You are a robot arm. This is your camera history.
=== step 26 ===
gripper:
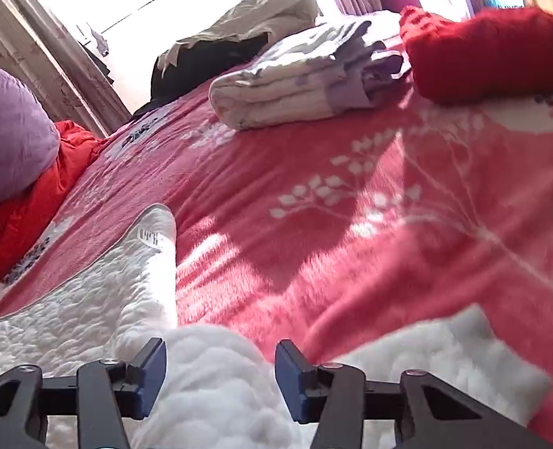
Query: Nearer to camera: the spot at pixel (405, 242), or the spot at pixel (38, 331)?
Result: The spot at pixel (405, 242).
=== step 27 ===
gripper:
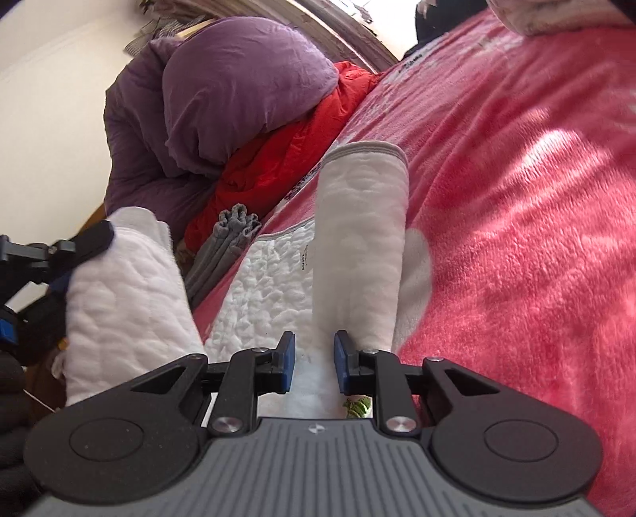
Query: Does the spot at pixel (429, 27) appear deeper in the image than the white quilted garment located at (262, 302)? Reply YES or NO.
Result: YES.
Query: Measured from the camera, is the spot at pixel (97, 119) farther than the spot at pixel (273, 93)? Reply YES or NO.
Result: YES.
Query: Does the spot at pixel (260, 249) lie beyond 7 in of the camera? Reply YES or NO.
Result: YES.
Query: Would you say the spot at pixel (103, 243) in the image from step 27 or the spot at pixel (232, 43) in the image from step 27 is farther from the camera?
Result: The spot at pixel (232, 43) in the image from step 27.
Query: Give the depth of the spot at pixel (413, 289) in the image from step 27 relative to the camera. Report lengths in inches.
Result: Approximately 5.9 in.
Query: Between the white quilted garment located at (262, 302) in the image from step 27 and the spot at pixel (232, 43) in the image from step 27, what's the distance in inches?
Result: Approximately 22.8 in.
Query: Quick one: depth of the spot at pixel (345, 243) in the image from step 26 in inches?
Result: Approximately 10.6 in.
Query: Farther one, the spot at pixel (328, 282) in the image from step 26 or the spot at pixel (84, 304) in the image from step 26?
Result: The spot at pixel (84, 304) in the image from step 26.
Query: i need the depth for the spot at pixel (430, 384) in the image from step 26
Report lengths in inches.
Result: Approximately 3.2 in.
